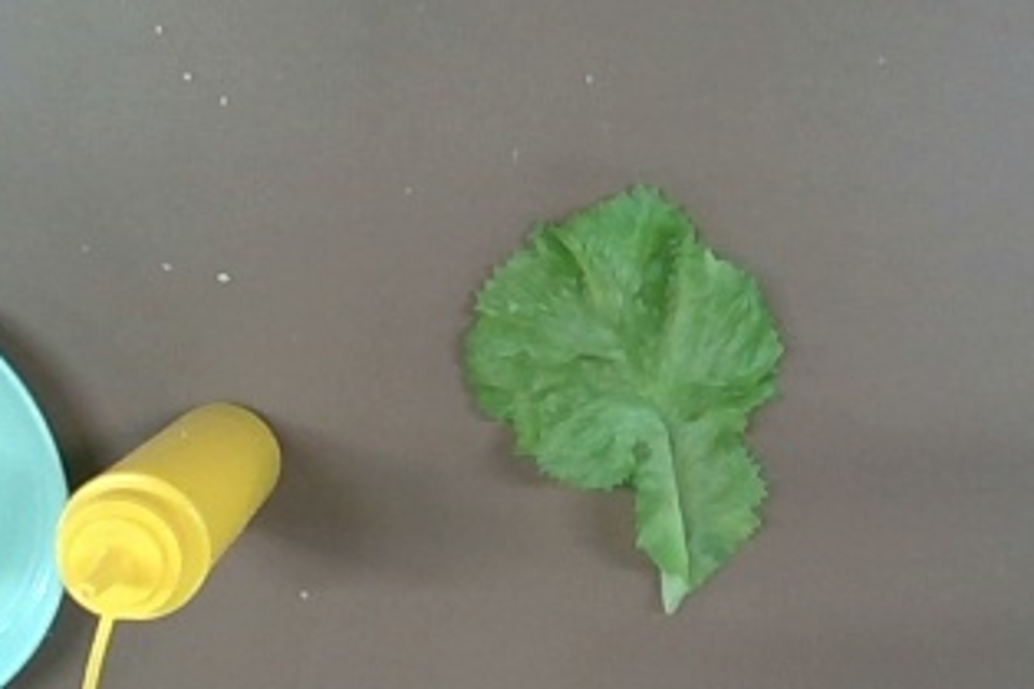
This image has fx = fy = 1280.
Prompt: Which of the yellow squeeze bottle at 149,525 or the green lettuce leaf sits with a smaller gap to the image's lower border?
(A) the green lettuce leaf (B) the yellow squeeze bottle
Response: (B) the yellow squeeze bottle

Prompt: In image coordinates where y increases downward, which object has the smaller y value: the green lettuce leaf or the yellow squeeze bottle at 149,525?
(A) the green lettuce leaf (B) the yellow squeeze bottle
Response: (A) the green lettuce leaf

Prompt: When shrinking the frame from the right edge only, which survives the crop longest, the yellow squeeze bottle at 149,525 or the green lettuce leaf?
(A) the yellow squeeze bottle (B) the green lettuce leaf
Response: (A) the yellow squeeze bottle

Prompt: In the camera image, which way does the gripper travel when it goes straight from the yellow squeeze bottle at 149,525 over to the green lettuce leaf: right or left?
(A) right (B) left
Response: (A) right

